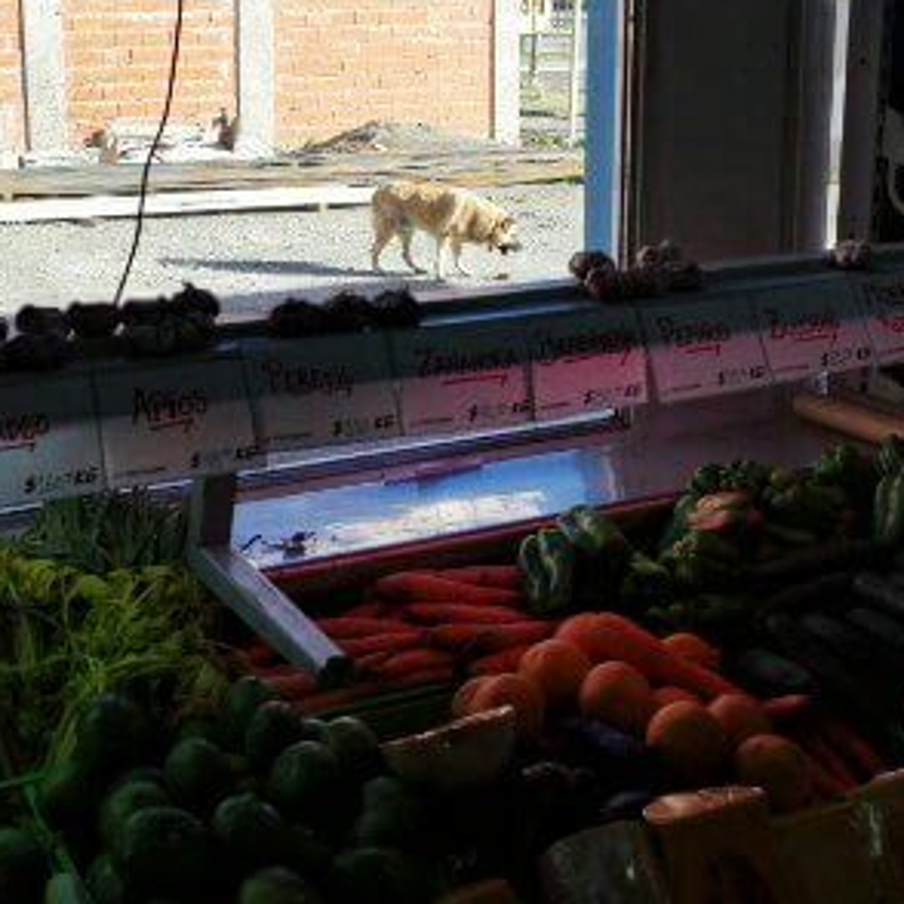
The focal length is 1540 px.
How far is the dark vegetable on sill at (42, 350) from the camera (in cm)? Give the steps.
Endpoints: (4, 353), (71, 353)
True span ≈ 8.8 cm
Apparent span = 71 - 4 = 67 px
Depth = focal length × true span / apparent span = 1540 × 8.8 / 67 = 202.3 cm
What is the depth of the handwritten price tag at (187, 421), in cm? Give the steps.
Endpoints: (101, 429), (253, 412)
True span ≈ 20.1 cm
Apparent span = √((253 - 101)² + (429 - 412)²) = 153 px
Depth = focal length × true span / apparent span = 1540 × 20.1 / 153 = 202.3 cm
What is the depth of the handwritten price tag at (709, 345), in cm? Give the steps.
Endpoints: (650, 357), (761, 340)
True span ≈ 17.6 cm
Apparent span = √((761 - 650)² + (357 - 340)²) = 112 px
Depth = focal length × true span / apparent span = 1540 × 17.6 / 112 = 242.0 cm
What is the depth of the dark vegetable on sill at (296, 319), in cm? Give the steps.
Endpoints: (266, 318), (326, 318)
True span ≈ 8.7 cm
Apparent span = 326 - 266 = 60 px
Depth = focal length × true span / apparent span = 1540 × 8.7 / 60 = 223.3 cm
